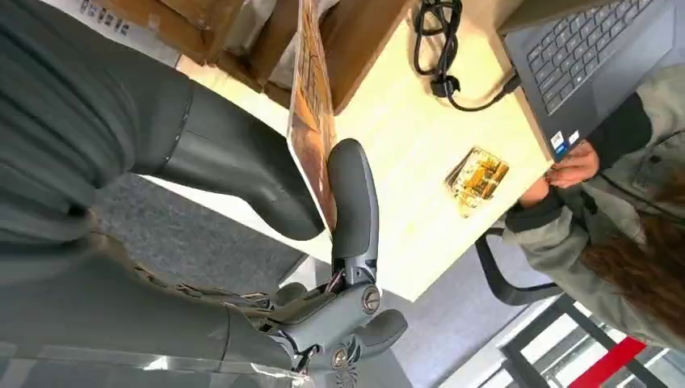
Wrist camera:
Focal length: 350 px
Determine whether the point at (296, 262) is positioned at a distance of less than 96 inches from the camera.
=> Yes
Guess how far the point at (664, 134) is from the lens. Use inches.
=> 23.1 inches
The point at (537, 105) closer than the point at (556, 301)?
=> Yes
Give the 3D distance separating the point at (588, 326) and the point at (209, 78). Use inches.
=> 134.7 inches
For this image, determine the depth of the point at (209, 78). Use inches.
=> 9.9 inches
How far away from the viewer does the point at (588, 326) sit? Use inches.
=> 108.4 inches
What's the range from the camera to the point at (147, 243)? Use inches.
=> 45.0 inches
